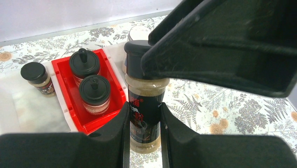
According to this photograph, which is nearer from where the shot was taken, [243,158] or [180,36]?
[243,158]

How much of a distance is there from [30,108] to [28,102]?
0.057 ft

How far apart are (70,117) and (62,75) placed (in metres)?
0.103

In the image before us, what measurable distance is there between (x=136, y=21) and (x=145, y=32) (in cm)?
25.0

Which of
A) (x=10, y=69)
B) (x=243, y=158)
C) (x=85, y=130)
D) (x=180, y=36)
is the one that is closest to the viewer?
(x=243, y=158)

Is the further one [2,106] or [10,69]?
[10,69]

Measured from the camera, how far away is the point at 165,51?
89 millimetres

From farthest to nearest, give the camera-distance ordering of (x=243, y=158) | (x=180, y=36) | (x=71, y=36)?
(x=71, y=36), (x=180, y=36), (x=243, y=158)

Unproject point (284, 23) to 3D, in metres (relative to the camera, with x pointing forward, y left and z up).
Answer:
(0.071, -0.065, 0.030)

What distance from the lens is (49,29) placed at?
1.494 feet

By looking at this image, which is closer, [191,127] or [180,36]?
[180,36]

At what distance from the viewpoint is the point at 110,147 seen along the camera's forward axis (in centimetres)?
5.1

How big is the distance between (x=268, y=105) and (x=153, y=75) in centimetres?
64.3

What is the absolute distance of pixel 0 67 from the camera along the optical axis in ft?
1.241

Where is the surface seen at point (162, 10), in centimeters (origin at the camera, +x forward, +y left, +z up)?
(63.4, -5.8, 31.6)

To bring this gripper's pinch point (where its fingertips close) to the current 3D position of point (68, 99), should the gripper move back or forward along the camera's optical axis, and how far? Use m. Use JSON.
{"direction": "forward", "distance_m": 0.162}

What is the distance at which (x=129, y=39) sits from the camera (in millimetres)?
338

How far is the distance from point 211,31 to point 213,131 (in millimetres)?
446

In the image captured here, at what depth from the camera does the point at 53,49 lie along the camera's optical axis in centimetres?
43.4

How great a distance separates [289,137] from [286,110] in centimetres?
10.4

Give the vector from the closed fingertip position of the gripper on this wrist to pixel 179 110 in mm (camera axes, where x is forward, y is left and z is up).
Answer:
(308, -94, -58)

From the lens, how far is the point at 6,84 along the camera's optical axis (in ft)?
1.056

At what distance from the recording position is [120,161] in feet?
0.219

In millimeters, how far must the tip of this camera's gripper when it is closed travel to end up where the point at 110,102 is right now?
266

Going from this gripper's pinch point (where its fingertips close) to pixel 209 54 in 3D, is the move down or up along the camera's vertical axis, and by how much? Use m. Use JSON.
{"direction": "up", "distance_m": 0.036}

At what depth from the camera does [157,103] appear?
0.128 metres

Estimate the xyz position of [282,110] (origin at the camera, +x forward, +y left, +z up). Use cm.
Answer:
(56.2, -50.2, -9.5)
